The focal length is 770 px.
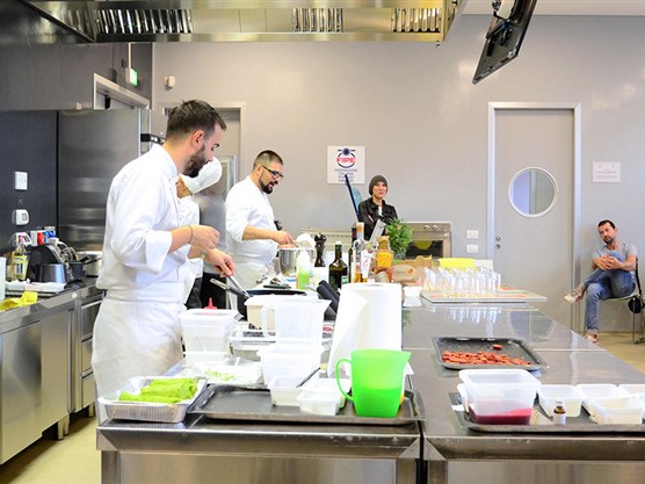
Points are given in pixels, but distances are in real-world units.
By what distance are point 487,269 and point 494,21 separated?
1.37 meters

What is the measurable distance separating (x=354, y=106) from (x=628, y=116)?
3.02 meters

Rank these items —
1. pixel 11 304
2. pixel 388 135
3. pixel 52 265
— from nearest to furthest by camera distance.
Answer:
pixel 11 304
pixel 52 265
pixel 388 135

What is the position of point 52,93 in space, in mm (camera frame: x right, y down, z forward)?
(-1959, -1078, 5598)

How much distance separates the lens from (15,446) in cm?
379

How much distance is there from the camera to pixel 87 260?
527 centimetres

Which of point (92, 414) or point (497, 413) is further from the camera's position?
point (92, 414)

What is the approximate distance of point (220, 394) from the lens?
1885 mm

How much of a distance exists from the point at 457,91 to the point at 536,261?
2.10m

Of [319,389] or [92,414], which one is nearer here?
[319,389]

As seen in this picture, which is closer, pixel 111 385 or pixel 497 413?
pixel 497 413

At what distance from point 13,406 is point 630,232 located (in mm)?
6964

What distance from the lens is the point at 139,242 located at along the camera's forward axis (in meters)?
2.57

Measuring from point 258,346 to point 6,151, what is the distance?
3.27 m

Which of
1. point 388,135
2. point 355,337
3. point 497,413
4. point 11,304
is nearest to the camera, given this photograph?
point 497,413

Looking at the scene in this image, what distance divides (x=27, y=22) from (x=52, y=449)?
2775 mm

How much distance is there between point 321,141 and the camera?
8563mm

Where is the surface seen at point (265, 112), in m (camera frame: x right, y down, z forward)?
(-0.64, -1.44, 8.56)

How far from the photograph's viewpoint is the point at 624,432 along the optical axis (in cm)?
163

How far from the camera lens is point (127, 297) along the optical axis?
2839 mm

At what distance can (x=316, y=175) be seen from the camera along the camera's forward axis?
8570mm

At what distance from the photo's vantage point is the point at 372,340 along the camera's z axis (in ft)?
6.50

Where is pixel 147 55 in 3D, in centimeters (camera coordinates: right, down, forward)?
(-190, -203, 839)
